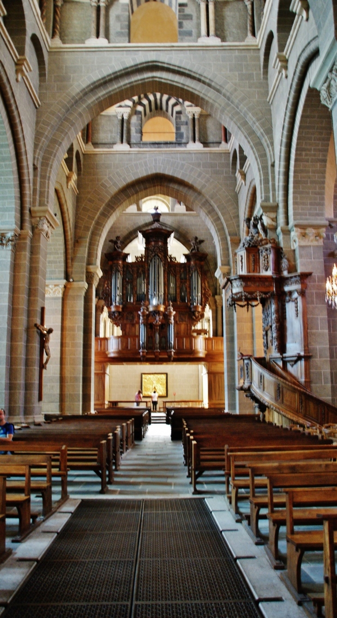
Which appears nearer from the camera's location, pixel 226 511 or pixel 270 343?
pixel 226 511

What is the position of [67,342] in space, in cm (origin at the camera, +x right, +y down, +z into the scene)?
(-325, 108, 1641)

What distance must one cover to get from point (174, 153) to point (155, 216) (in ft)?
13.3

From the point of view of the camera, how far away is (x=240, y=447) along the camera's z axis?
17.8 ft

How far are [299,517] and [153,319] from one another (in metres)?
18.2

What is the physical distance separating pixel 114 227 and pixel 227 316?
8272mm

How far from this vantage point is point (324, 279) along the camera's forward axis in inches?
439

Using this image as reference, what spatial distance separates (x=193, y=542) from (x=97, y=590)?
1184 millimetres

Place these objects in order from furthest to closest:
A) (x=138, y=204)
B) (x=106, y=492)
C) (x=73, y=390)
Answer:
1. (x=138, y=204)
2. (x=73, y=390)
3. (x=106, y=492)

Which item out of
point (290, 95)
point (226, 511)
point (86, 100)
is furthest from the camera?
point (86, 100)

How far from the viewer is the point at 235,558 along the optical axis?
3.72 metres

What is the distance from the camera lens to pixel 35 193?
12.0 m

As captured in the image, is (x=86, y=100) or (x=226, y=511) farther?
(x=86, y=100)

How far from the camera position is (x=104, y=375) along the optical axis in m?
21.8

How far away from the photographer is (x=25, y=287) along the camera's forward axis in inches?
442

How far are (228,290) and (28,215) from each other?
23.5 feet

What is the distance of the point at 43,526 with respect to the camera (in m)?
4.58

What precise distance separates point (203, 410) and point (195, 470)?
356 inches

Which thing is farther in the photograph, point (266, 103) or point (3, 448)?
point (266, 103)

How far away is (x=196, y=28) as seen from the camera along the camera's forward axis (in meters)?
13.6

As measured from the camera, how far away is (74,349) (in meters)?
16.3

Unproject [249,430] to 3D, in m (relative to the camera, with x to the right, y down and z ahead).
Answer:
(1.19, 1.77, 7.43)

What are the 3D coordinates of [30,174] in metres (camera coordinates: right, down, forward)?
(-3.19, -3.13, 11.79)
